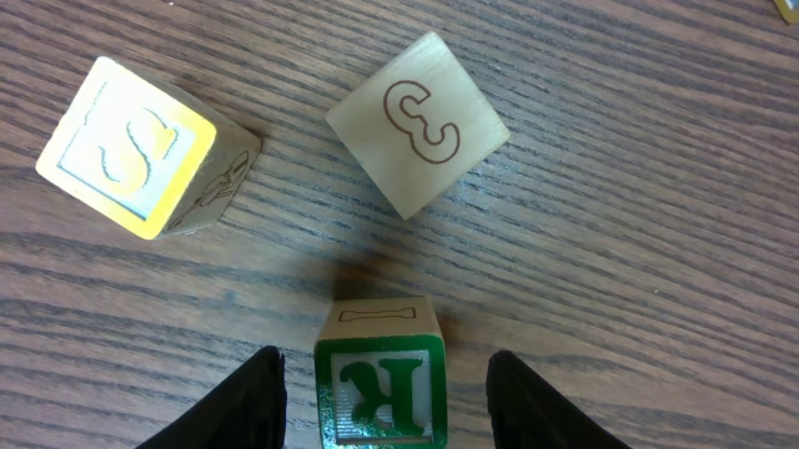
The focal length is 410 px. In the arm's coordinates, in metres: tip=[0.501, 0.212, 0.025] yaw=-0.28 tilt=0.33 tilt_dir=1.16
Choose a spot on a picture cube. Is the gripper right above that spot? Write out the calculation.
Picture cube: pixel (378, 353)
Where the gripper would land: (394, 371)
Gap right in the image: about -0.003 m
Gap up in the image: about 0.007 m
Image right, in the arm's axes = (cos(yaw), sin(yaw)) = (cos(-0.28), sin(-0.28)) = (0.961, -0.276)
Image up, in the arm's axes = (-sin(yaw), cos(yaw)) = (0.276, 0.961)
Move = gap right * image right + gap up * image up = -0.003 * (0.961, -0.276) + 0.007 * (0.276, 0.961) = (-0.001, 0.008) m
Goal = tip + move = (0.501, 0.212) + (-0.001, 0.008) = (0.500, 0.220) m
Distance to move = sqrt((-0.001)^2 + 0.008^2) = 0.008 m
Lined up (within 0.02 m)? 0.008 < 0.02, so yes
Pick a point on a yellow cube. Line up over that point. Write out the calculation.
Yellow cube: pixel (147, 155)
Where the gripper would land: (394, 371)
Gap right in the image: about -0.054 m
Gap up in the image: about 0.050 m
Image right, in the arm's axes = (cos(yaw), sin(yaw)) = (cos(-0.28), sin(-0.28)) = (0.961, -0.276)
Image up, in the arm's axes = (-sin(yaw), cos(yaw)) = (0.276, 0.961)
Move = gap right * image right + gap up * image up = -0.054 * (0.961, -0.276) + 0.050 * (0.276, 0.961) = (-0.038, 0.063) m
Goal = tip + move = (0.501, 0.212) + (-0.038, 0.063) = (0.463, 0.275) m
Distance to move = sqrt((-0.038)^2 + 0.063^2) = 0.074 m
Lined up before moving (within 0.02 m)? 0.074 >= 0.02, so no
